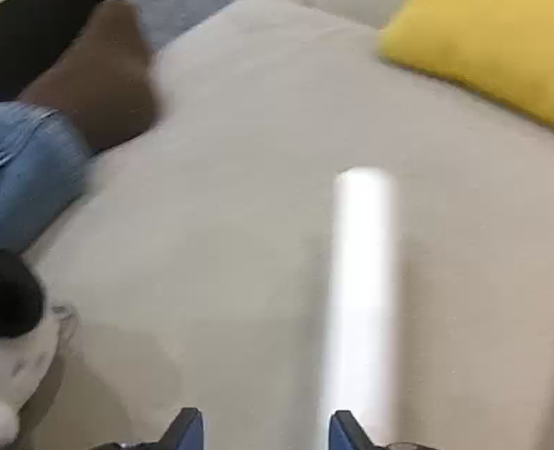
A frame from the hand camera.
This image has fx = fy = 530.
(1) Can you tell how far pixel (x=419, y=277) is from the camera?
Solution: It's 28.0 centimetres away.
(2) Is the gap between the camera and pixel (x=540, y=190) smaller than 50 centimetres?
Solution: yes
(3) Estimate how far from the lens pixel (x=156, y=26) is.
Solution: Around 141.0 centimetres.
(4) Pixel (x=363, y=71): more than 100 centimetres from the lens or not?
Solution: no
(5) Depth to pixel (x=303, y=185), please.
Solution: 32.8 centimetres or so.
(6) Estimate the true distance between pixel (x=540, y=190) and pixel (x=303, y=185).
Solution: I get 15.9 centimetres.
